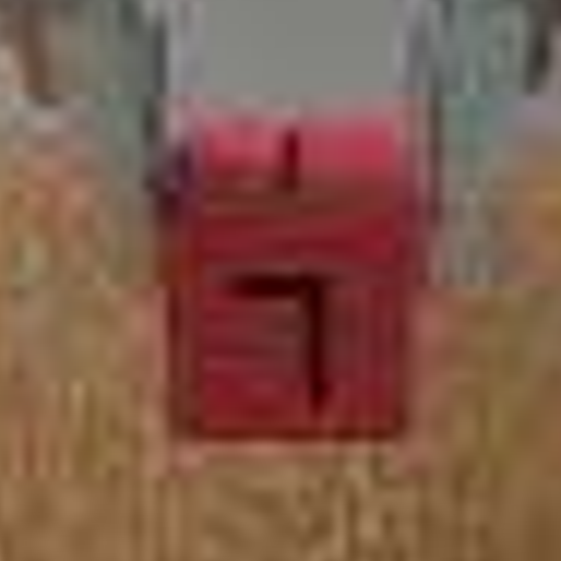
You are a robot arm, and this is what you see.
<question>At what distance from the camera does the point at (65, 196) appear? Roughly is fine.</question>
<answer>383mm.</answer>
<question>What's the camera's distance to the point at (65, 292)? Roughly is fine.</question>
<answer>355mm.</answer>
<question>Compared with the point at (5, 364), is the point at (196, 89) farther from the camera?</question>
<answer>Yes.</answer>
<question>How far are the point at (543, 304) and the point at (41, 232) from each other? Roughly is fine.</question>
<answer>147mm.</answer>
<question>What is the Euclidean distance between the point at (196, 89) and the point at (65, 292)? Roughly is fine.</question>
<answer>89mm.</answer>
<question>Can you estimate how far the point at (5, 364) is from the point at (101, 316)? Roughly is fine.</question>
<answer>29mm.</answer>
